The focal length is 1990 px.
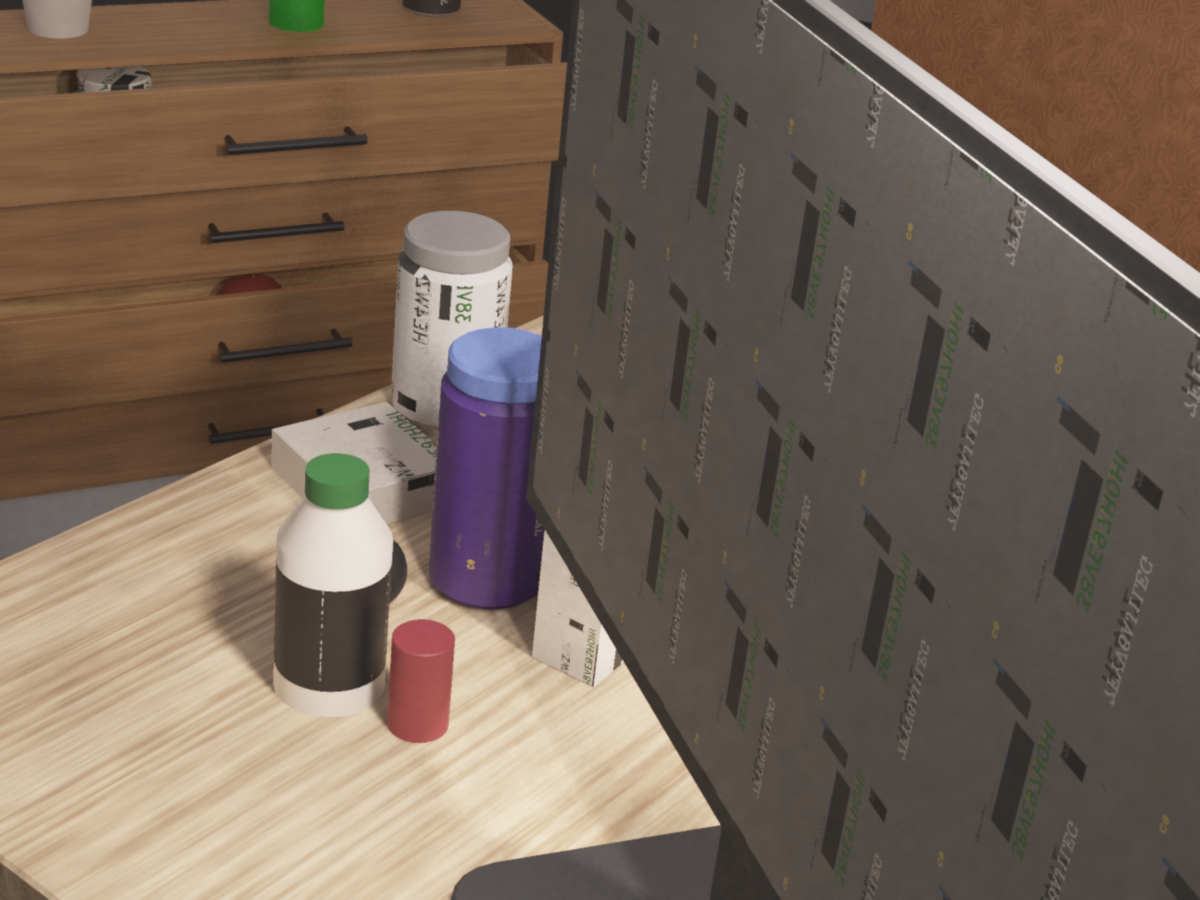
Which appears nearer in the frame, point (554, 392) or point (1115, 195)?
point (554, 392)

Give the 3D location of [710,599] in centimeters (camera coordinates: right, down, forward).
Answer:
(4.2, 5.7, 76.3)

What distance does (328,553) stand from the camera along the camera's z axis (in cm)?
92.8

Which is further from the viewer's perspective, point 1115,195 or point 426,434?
point 1115,195

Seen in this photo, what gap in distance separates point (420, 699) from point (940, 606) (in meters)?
0.40

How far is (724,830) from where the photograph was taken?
0.77 metres

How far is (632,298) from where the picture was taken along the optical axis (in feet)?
2.67

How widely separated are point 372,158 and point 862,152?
155.9 centimetres

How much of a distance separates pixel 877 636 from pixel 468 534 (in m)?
0.43

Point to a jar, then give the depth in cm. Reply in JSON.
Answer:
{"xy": [486, 472], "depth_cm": 101.5}

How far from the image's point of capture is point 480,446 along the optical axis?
3.310 ft

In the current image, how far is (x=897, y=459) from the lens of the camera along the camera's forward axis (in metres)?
0.61

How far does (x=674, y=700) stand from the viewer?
80.8 centimetres

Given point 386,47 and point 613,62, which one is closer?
point 613,62

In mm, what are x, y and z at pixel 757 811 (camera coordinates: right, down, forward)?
(58, 134, 738)

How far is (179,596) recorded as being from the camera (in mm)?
1047

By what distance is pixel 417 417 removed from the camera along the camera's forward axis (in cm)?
121.9

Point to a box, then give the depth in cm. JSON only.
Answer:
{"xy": [373, 442], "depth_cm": 115.1}

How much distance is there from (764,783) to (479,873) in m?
0.19
